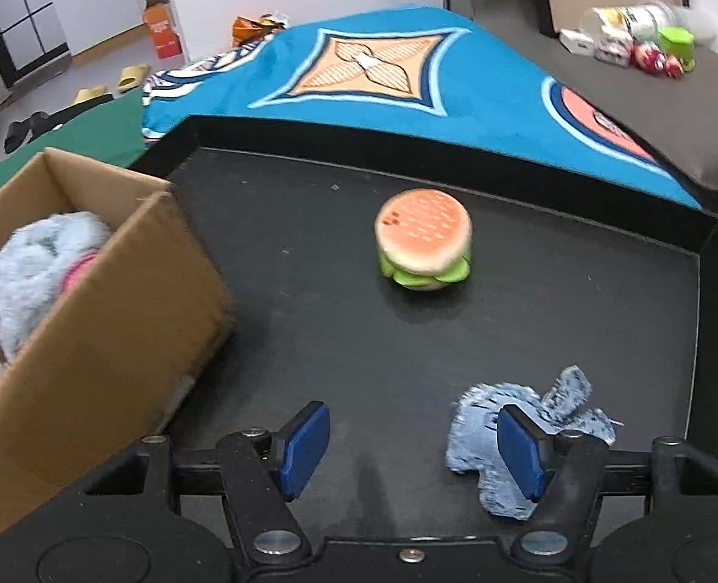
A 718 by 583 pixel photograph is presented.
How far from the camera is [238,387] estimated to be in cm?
22.6

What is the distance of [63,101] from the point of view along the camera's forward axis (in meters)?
1.75

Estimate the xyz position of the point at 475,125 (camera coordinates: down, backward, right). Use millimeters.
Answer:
(-133, -338, 90)

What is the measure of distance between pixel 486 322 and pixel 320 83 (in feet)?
1.04

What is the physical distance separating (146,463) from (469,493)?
5.53 inches

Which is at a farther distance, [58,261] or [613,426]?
[58,261]

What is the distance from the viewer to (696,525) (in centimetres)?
4.7

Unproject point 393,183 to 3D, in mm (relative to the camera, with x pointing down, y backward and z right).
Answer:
(-72, -297, 22)

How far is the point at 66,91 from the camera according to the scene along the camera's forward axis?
1.84 meters

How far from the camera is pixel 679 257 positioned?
22.2cm

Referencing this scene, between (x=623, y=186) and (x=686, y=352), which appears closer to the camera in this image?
(x=686, y=352)

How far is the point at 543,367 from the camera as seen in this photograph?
0.20 meters

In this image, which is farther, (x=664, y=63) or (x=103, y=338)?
(x=664, y=63)

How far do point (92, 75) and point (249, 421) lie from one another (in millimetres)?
2437

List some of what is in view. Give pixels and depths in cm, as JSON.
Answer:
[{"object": "black tray", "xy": [713, 289], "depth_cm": 18.8}, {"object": "blue denim scrap", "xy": [483, 417], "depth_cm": 17.8}, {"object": "burger toy", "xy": [423, 245], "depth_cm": 22.2}]

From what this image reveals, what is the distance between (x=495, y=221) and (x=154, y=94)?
447 mm

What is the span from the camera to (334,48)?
18.48 inches

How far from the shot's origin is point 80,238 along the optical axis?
21.1cm
